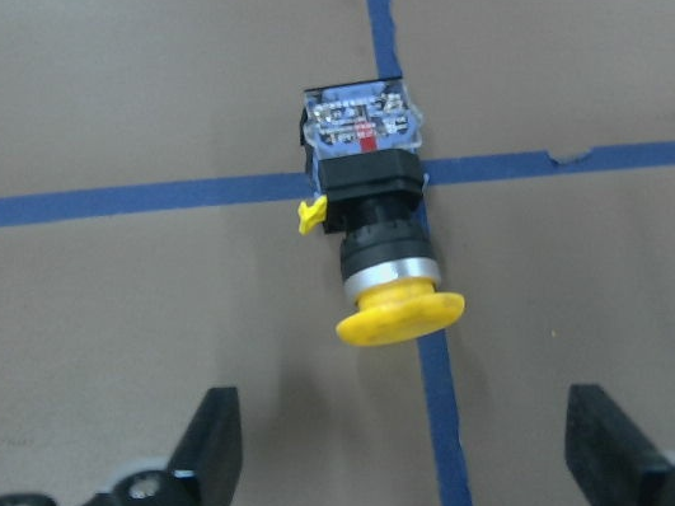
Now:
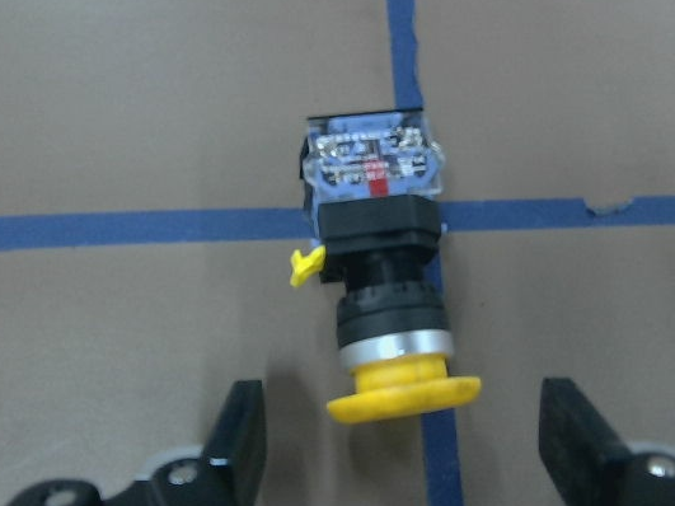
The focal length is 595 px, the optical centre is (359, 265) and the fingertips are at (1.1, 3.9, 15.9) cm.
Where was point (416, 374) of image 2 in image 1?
[408, 292]
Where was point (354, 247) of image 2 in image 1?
[350, 194]
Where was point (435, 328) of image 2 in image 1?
[422, 256]
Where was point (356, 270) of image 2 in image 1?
[354, 215]
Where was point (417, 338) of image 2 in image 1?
[408, 264]
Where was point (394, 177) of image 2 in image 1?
[381, 135]
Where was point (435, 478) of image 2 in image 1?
[432, 393]
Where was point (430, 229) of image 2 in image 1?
[414, 177]
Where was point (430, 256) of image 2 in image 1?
[416, 202]
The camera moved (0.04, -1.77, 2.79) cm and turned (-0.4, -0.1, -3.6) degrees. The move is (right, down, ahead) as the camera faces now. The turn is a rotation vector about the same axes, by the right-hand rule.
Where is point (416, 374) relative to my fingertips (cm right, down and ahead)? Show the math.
Same point in image 1: (408, 292)
Lens distortion: small
Without the rotation = (408, 292) rotated by (0.4, 0.1, 3.6) degrees = (407, 291)
Disparity in y = 291 - 374 = -83 px
Pixels from centre = 291 - 265 = 26 px
Depth = (focal length × move down - pixels from centre × move ahead) / disparity = (595 × (-1.77) - 26 × 2.79) / (-83) = (-1053.15 - 72.54) / (-83) = -1125.69 / (-83) = 13.6 cm
Right of the camera = (x - centre x) × depth / focal length = (416 - 359) × 13.6 / 595 = 1.3 cm
Down from the camera = (y - centre y) × depth / focal length = (374 - 265) × 13.6 / 595 = 2.5 cm
From the fingertips = (right, down, depth) - fingertips = (1.3, 2.5, 13.6) - (1.1, 3.9, 15.9) = (0.2, -1.4, -2.3) cm
Is that point where the fingertips would close? no
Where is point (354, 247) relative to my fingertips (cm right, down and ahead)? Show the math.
Same point in image 1: (350, 194)
Lens distortion: small
Without the rotation = (350, 194) rotated by (0.4, 0.1, 3.6) degrees = (356, 189)
Disparity in y = 189 - 247 = -58 px
Pixels from centre = 189 - 265 = -76 px
Depth = (focal length × move down - pixels from centre × move ahead) / disparity = (595 × (-1.77) - (-76) × 2.79) / (-58) = (-1053.15 - (-212.04)) / (-58) = -841.11 / (-58) = 14.5 cm
Right of the camera = (x - centre x) × depth / focal length = (354 - 359) × 14.5 / 595 = -0.1 cm
Down from the camera = (y - centre y) × depth / focal length = (247 - 265) × 14.5 / 595 = -0.4 cm
From the fingertips = (right, down, depth) - fingertips = (-0.1, -0.4, 14.5) - (1.1, 3.9, 15.9) = (-1.2, -4.3, -1.4) cm
Is that point where the fingertips would close? no
